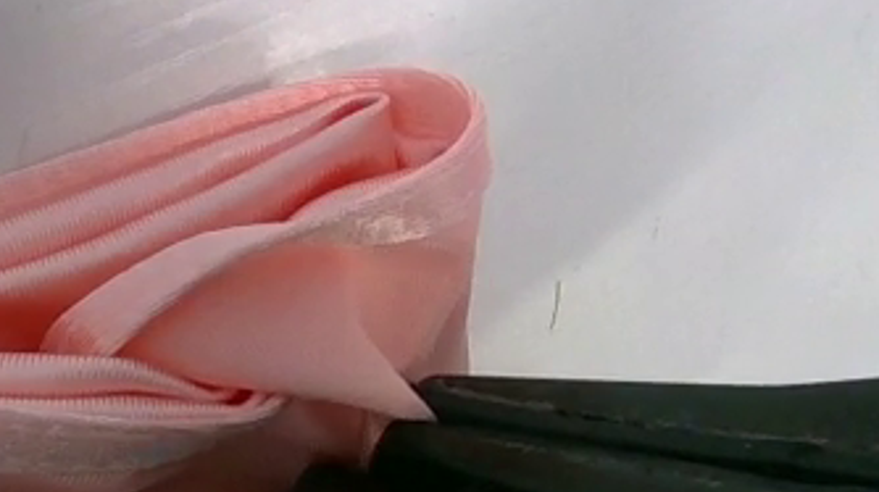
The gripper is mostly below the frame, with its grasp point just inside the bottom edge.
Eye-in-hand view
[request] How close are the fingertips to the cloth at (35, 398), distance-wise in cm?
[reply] I'd put it at 5.6 centimeters.
